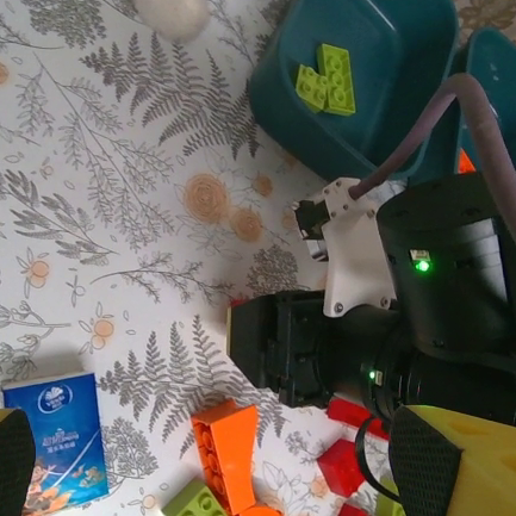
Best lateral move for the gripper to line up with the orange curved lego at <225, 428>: right.
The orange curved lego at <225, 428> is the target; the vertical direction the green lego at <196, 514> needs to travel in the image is up.
